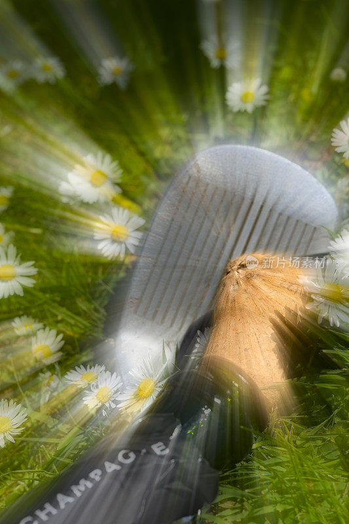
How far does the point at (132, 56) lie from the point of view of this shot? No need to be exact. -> ~25 cm
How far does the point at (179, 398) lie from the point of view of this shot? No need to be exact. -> ~16 cm
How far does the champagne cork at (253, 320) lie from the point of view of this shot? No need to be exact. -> ~17 cm
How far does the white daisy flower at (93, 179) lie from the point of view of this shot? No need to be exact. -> ~21 cm
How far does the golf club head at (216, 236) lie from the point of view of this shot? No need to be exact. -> ~20 cm
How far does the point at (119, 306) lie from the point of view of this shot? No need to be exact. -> ~21 cm
